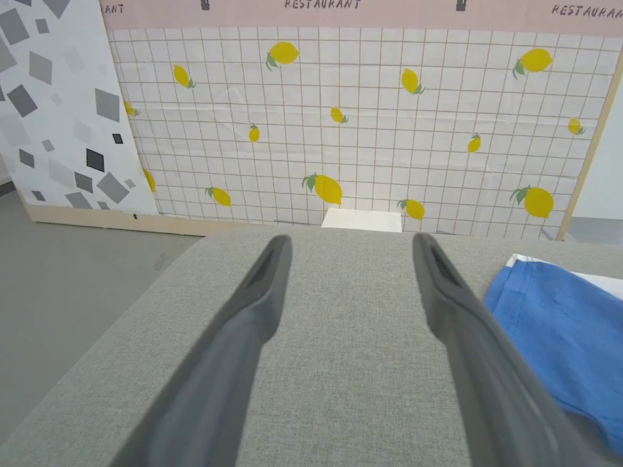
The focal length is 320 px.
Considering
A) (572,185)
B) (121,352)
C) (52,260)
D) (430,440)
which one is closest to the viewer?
(430,440)

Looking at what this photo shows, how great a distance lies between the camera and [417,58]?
2.367 feet

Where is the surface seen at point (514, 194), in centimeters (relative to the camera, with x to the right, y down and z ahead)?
(55.3, -10.7, 82.8)

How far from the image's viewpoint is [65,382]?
0.263m

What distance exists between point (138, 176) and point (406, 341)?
3.424 ft

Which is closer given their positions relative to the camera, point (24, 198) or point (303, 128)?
point (303, 128)

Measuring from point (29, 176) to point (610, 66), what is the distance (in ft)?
5.691

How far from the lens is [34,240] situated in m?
1.190

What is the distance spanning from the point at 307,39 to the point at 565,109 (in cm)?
64.4

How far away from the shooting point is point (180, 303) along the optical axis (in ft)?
1.108

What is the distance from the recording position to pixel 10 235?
1220 millimetres

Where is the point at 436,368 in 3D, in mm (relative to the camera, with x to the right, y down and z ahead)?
(93, 101, 235)

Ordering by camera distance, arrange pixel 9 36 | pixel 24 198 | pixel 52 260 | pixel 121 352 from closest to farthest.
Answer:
1. pixel 121 352
2. pixel 9 36
3. pixel 52 260
4. pixel 24 198

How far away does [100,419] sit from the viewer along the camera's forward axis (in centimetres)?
23.3

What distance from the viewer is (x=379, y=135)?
2.726 ft

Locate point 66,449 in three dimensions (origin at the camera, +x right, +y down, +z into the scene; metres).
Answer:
(-0.160, 0.142, 0.217)

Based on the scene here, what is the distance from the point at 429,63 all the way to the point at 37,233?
1433mm

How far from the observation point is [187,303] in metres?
0.336

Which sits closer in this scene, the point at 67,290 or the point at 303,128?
the point at 303,128

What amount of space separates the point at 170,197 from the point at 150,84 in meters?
0.343

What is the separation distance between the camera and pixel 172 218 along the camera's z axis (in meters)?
1.119

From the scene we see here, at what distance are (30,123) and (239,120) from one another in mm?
692

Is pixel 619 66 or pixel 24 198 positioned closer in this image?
pixel 619 66
